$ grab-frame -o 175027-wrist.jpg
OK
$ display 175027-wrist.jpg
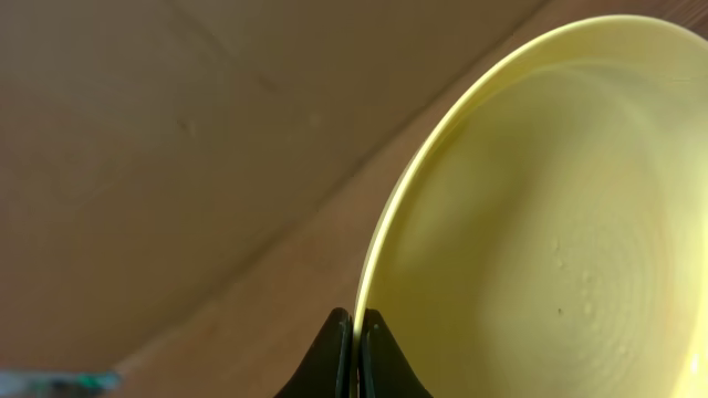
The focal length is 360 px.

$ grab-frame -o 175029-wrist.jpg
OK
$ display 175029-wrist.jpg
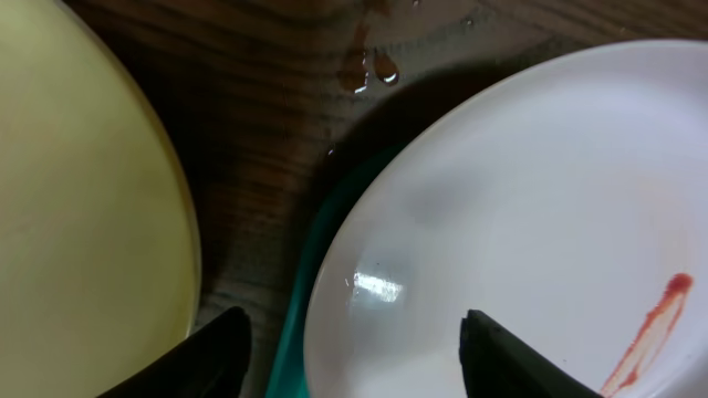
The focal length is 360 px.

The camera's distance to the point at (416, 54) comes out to 5.0 inches.
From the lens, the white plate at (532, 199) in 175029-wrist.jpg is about 5.3 inches away.
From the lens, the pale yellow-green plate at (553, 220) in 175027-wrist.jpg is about 4.3 inches away.
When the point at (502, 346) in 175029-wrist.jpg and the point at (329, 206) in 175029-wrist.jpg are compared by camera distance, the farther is the point at (329, 206) in 175029-wrist.jpg.
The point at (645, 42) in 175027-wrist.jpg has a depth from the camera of 3.9 inches.
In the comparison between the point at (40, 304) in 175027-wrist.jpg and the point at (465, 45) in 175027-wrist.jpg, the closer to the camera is the point at (465, 45) in 175027-wrist.jpg.
